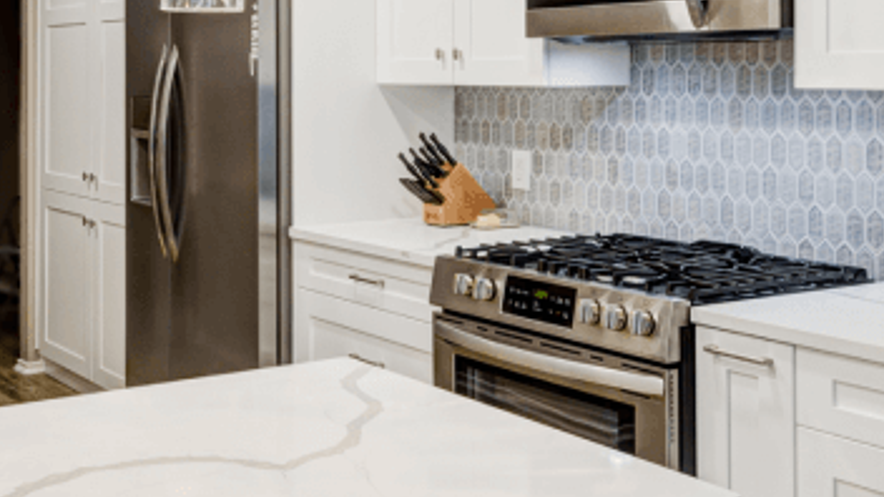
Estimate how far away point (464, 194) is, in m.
3.834
